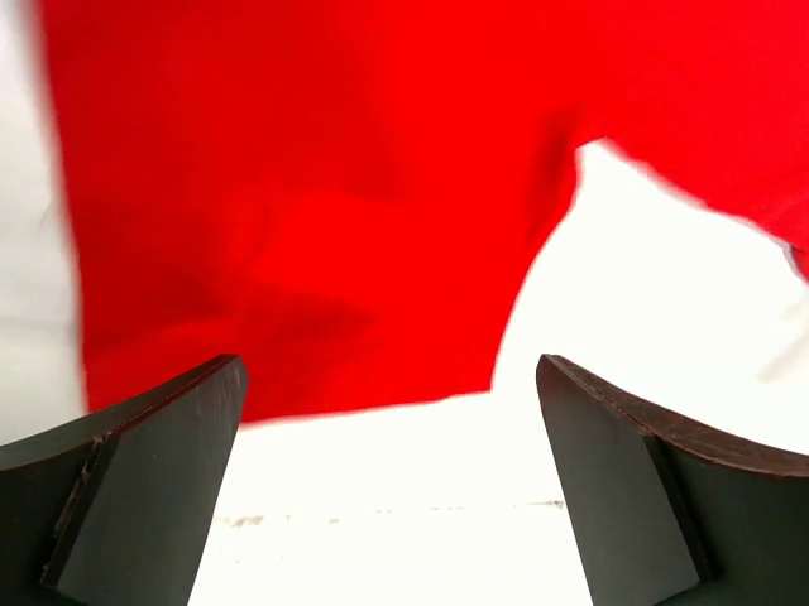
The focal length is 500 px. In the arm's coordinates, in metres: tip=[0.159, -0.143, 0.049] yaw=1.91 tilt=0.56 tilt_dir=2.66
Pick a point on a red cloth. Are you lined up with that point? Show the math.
Red cloth: pixel (319, 190)
Spot straight below the gripper: (342, 300)
Error right in the picture ≈ -0.005 m
Error up in the picture ≈ 0.043 m
Picture right, in the arm's axes = (cos(yaw), sin(yaw)) = (cos(1.91), sin(1.91)) = (-0.333, 0.943)
Picture up, in the arm's axes = (-sin(yaw), cos(yaw)) = (-0.943, -0.333)
Move = error right × picture right + error up × picture up = -0.005 × (-0.333, 0.943) + 0.043 × (-0.943, -0.333) = (-0.039, -0.019) m
Goal = tip + move = (0.159, -0.143) + (-0.039, -0.019) = (0.120, -0.162) m
Length of the move = √((-0.039)² + (-0.019)²) = 0.043 m
Lined up (within 0.02 m)? 0.043 ≥ 0.02, so no
